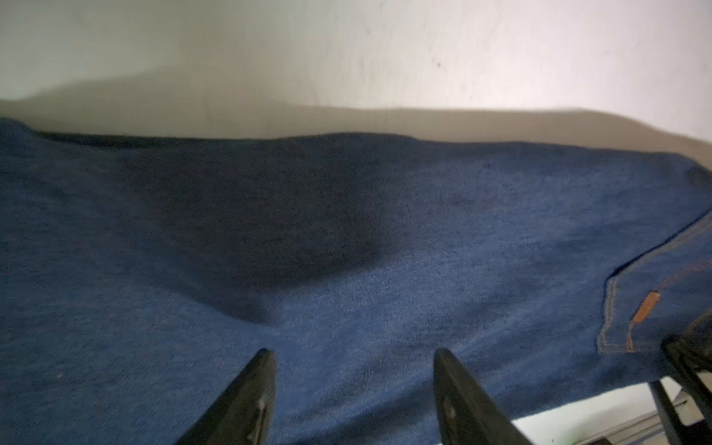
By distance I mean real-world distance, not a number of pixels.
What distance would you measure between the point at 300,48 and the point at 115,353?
0.486ft

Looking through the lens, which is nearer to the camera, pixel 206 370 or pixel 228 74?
pixel 228 74

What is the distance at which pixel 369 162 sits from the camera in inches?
4.60

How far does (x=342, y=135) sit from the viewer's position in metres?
0.11

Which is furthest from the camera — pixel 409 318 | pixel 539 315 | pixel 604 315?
pixel 604 315

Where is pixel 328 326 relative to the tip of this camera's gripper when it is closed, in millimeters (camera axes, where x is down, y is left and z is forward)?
(2, 13, 41)

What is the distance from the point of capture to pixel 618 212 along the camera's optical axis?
15.5 centimetres

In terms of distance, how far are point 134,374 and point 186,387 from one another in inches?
0.94

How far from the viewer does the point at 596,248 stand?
16.3 centimetres

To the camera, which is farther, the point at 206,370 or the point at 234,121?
the point at 206,370

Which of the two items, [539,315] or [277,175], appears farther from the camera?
[539,315]

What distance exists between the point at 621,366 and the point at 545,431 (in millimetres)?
109

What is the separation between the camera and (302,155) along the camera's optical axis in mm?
110

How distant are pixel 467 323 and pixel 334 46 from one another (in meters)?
0.16

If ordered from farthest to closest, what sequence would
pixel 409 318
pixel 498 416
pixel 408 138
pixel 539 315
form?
pixel 539 315
pixel 409 318
pixel 408 138
pixel 498 416

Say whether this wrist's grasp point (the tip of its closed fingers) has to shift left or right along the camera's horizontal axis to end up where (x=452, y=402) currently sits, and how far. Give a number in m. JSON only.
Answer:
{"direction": "right", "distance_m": 0.031}

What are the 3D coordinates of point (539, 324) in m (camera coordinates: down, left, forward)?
(0.071, -0.136, 0.183)

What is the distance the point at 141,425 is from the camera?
12.7 centimetres

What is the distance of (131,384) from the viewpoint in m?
0.12

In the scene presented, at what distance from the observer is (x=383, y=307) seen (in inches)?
5.47

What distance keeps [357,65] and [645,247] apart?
229mm

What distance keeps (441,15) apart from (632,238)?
188mm

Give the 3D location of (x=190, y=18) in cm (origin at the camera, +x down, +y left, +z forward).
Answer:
(-6.6, 5.8, 8.7)

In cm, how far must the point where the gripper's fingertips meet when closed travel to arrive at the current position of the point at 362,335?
5.1

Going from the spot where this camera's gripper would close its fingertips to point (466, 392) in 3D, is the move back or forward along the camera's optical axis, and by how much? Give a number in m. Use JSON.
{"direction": "back", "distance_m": 0.024}

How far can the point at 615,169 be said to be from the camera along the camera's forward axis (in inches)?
5.63

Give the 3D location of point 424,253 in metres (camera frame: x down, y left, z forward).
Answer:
(0.016, -0.036, 0.129)
